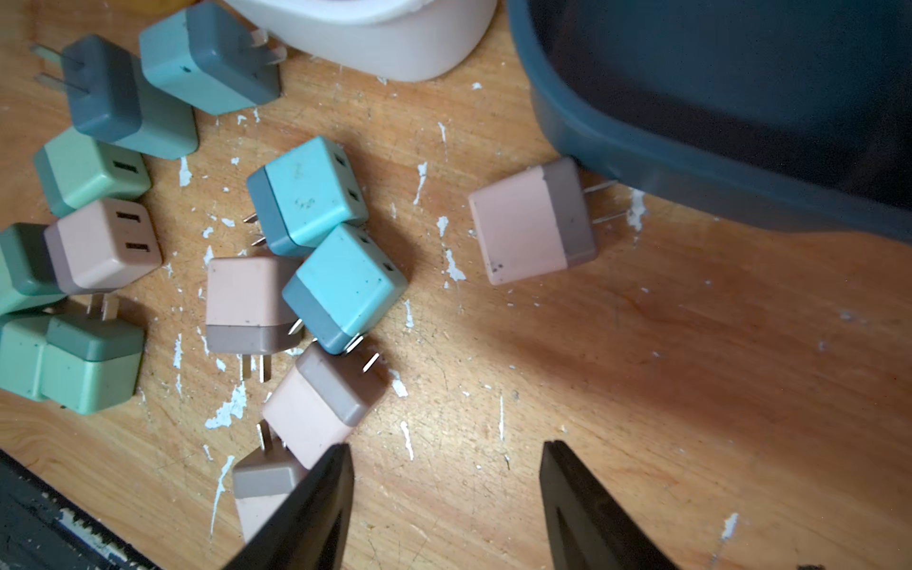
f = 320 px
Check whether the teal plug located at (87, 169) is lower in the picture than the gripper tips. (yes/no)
no

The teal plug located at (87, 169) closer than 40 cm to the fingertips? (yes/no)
yes

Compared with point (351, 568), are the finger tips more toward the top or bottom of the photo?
top

